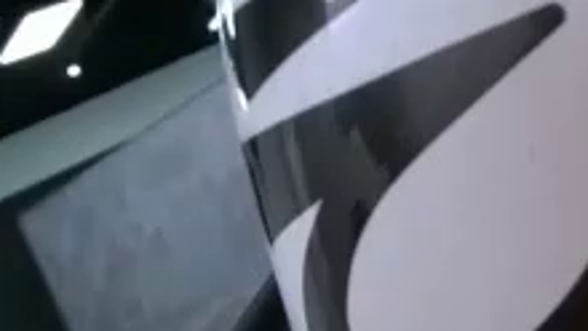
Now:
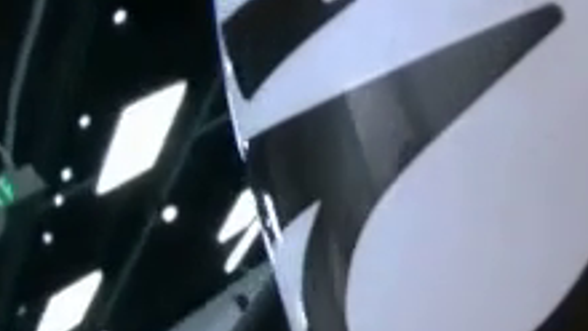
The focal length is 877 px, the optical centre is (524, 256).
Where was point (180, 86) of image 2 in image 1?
out of view
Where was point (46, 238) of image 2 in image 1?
out of view
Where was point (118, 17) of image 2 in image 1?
out of view
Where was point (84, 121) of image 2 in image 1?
out of view
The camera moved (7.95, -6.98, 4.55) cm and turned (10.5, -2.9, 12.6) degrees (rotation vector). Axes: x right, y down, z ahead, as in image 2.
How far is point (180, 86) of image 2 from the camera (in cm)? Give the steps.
Same point in image 1: out of view, so can't triangulate
Depth ≈ 424.6 cm
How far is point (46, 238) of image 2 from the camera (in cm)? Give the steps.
Same point in image 1: out of view, so can't triangulate
Depth ≈ 420.8 cm
